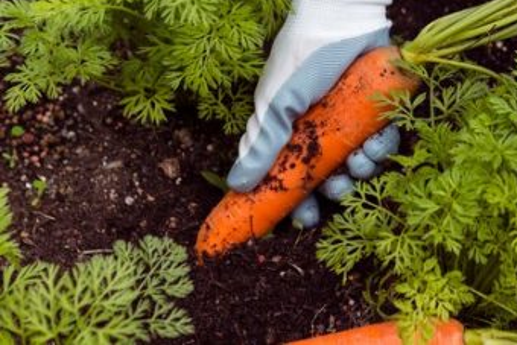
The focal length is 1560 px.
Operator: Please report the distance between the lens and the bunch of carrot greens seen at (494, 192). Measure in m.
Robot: 1.04 metres
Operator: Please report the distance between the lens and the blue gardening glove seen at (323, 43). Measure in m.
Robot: 1.20 metres
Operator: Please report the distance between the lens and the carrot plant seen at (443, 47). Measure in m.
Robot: 1.21 metres
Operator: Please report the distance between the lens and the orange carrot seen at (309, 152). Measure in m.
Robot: 1.21 metres
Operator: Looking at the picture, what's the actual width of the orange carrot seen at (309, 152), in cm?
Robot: 4 centimetres
